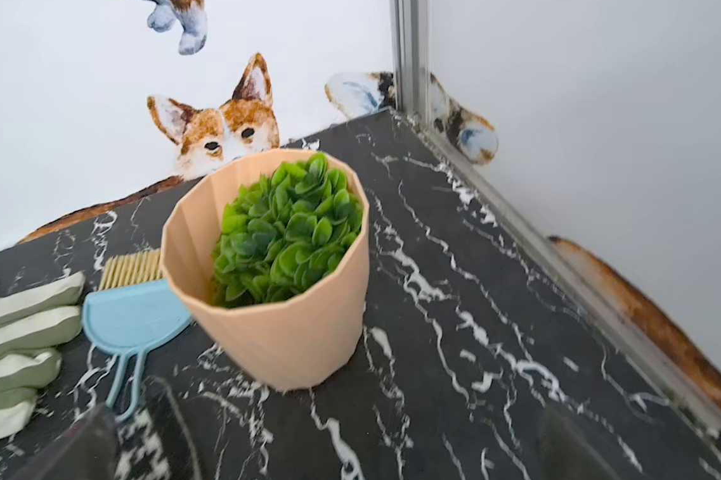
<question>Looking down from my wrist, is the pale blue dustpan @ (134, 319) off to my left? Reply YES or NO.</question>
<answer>YES.</answer>
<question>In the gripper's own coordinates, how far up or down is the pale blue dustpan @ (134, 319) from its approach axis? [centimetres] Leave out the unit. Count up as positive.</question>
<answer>-17.8</answer>
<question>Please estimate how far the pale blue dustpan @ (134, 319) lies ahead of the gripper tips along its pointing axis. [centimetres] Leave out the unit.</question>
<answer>22.1</answer>
